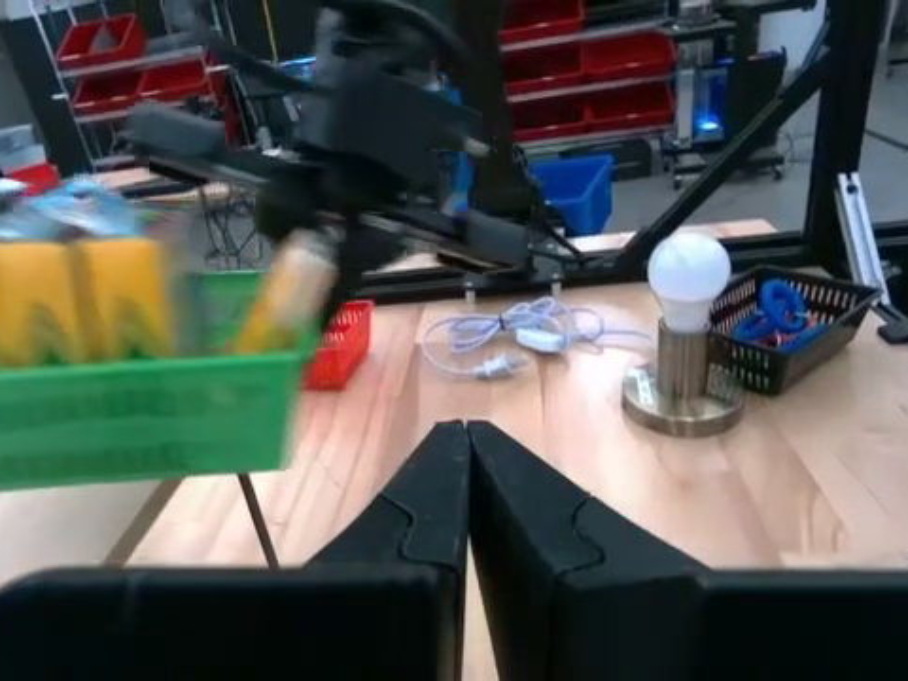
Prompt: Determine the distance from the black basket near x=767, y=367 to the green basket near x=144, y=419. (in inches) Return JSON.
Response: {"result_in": 19.0}

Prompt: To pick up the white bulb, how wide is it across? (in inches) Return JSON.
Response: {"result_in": 2.2}

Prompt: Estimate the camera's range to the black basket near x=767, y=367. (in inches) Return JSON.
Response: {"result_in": 19.9}

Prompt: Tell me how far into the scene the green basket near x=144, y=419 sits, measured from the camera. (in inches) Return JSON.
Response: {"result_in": 8.8}

